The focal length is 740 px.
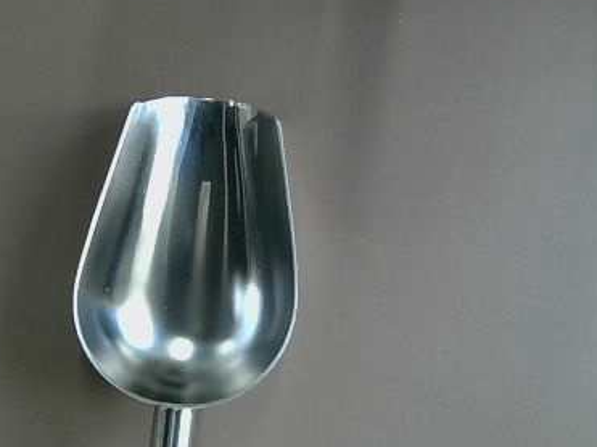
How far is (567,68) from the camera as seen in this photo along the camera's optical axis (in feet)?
1.24

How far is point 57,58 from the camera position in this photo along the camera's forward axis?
36.3 cm

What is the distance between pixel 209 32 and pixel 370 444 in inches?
8.50

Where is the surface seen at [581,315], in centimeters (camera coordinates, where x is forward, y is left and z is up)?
(37.1, -13.7, -4.5)

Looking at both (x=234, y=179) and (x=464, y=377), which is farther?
(x=464, y=377)

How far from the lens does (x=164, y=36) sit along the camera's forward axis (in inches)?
14.46

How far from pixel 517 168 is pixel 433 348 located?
0.10 m

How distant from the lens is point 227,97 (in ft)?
1.20

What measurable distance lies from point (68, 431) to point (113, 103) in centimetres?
16.3

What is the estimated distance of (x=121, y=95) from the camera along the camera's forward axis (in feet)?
1.20

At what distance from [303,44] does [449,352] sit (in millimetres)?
166

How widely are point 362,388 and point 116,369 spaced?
12.1 cm

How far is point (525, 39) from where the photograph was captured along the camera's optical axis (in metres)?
0.38

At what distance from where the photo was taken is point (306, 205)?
1.201 feet

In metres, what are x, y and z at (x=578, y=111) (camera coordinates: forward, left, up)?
(0.377, -0.134, 0.053)

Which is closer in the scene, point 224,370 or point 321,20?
point 224,370

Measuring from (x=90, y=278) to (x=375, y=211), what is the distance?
14.0 cm

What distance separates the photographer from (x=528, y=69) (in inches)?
14.82

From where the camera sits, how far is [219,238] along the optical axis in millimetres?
333

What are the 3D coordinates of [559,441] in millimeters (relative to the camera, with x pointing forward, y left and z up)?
(367, -126, -106)

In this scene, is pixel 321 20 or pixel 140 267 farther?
pixel 321 20
